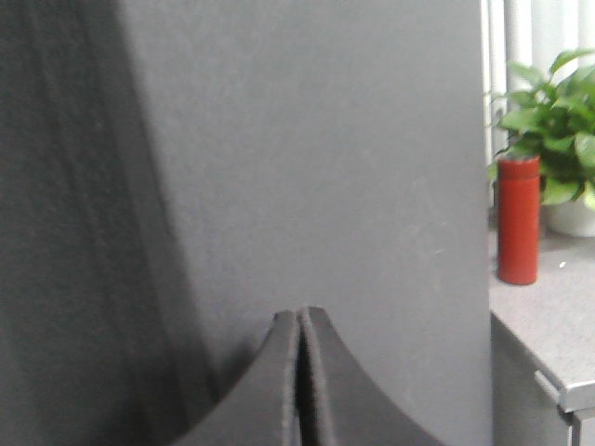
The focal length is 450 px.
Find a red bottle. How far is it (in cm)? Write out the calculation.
Position in the image: (518, 219)
Edges: (518, 160), (518, 284)
Size in the image = 284 - 160 = 124 px
True size ≈ 20.7 cm
Distance from the camera = focal length × true size / size in the image = 450 × 20.7 / 124 = 75.1 cm
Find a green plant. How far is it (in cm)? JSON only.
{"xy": [553, 121], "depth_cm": 83.7}
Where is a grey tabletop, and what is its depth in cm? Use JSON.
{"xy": [539, 325], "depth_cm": 64.4}
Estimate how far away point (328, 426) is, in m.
0.066
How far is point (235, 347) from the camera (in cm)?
13.4
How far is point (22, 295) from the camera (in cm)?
10.2
